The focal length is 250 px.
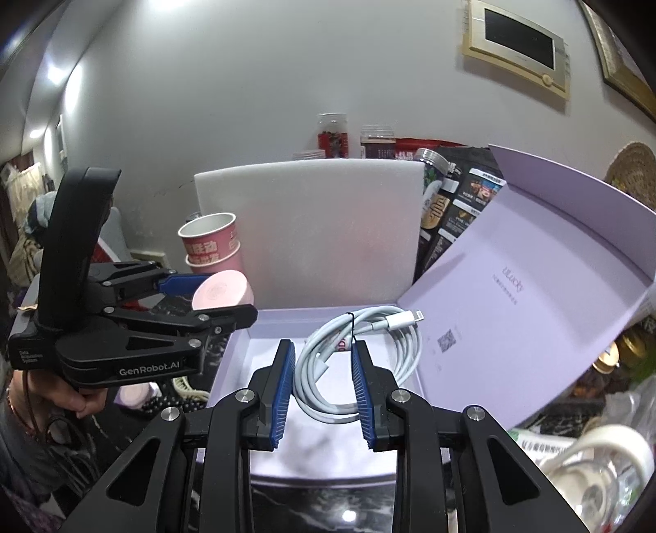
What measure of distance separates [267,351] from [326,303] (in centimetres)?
11.2

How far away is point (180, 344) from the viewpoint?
4.38 inches

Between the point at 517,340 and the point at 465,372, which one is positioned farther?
the point at 465,372

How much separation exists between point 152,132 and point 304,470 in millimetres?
981

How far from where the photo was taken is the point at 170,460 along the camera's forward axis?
0.145 feet

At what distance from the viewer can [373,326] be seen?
133mm

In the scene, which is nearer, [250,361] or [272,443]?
[272,443]

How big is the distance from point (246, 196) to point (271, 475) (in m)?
0.348

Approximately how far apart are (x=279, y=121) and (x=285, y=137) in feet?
0.133

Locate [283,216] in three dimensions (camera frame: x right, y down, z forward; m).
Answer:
(-0.053, -0.084, 0.322)

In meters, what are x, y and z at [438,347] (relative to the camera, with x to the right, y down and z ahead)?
(0.115, 0.067, 0.227)

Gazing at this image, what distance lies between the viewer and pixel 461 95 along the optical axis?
319 mm

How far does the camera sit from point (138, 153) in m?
0.678

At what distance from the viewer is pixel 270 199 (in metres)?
0.315

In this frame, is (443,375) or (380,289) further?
(380,289)

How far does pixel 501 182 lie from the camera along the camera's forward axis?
0.245m

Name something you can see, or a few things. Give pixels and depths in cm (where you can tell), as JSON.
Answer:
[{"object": "disc", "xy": [224, 289], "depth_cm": 18.4}, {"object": "box", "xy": [263, 324]}, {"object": "coiled white cable", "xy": [394, 336]}, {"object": "tape roll", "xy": [608, 444]}]

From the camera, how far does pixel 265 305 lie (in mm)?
416
